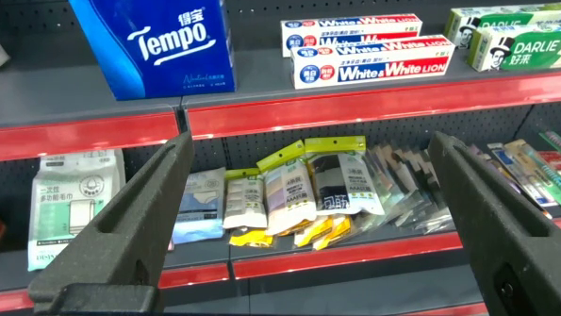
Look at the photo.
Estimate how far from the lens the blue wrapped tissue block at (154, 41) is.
It's 35.7 centimeters away.
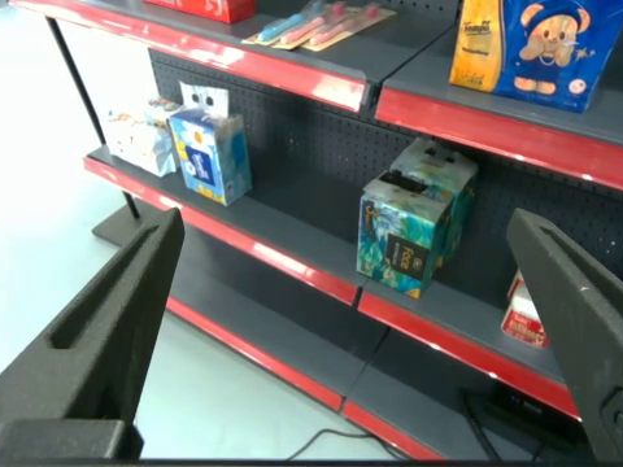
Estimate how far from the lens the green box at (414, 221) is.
It's 66.7 centimeters away.
